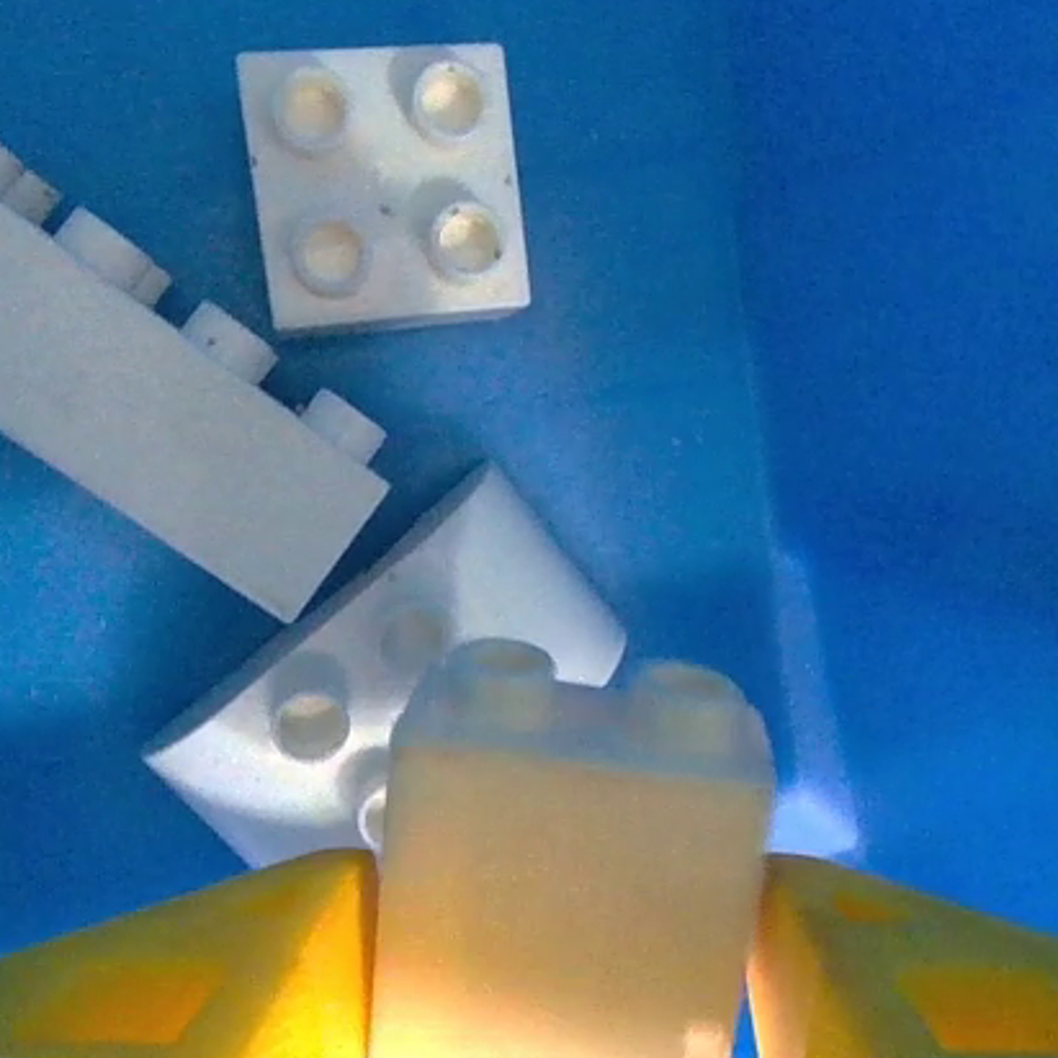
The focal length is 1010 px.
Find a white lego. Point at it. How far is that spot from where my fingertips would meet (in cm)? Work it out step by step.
Where the fingertips would meet: at (561, 907), depth ~ 9.3 cm
White lego: at (384, 181), depth ~ 11.9 cm
Forward = object depth - fingertip depth = 11.9 - 9.3 = 2.6 cm
Right of the fingertips ~ -2.1 cm
Down from the fingertips ~ -7.7 cm
Distance = sqrt(forward**2 + right**2 + down**2) = sqrt(2.6**2 + (-2.1)**2 + (-7.7)**2) = 8.4 cm
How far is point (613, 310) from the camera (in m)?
0.146
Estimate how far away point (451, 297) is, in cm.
12.4
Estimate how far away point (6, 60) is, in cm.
12.3
